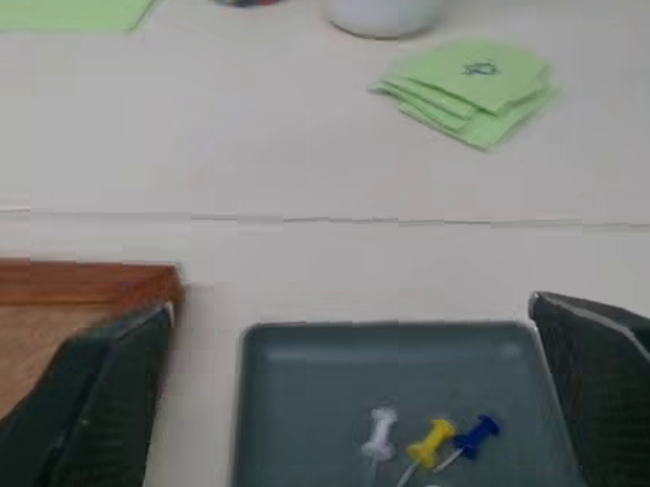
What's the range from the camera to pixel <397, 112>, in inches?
12.4
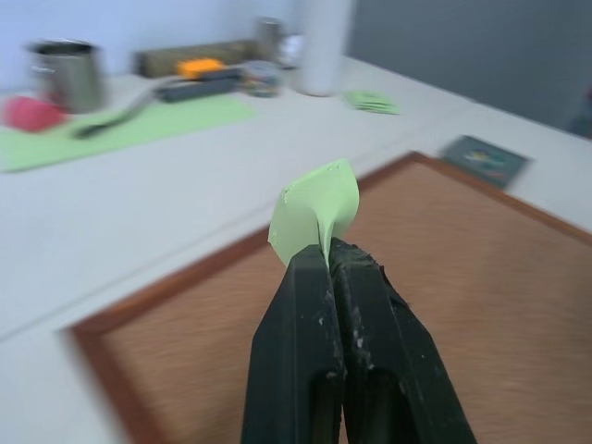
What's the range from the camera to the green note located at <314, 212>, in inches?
4.2
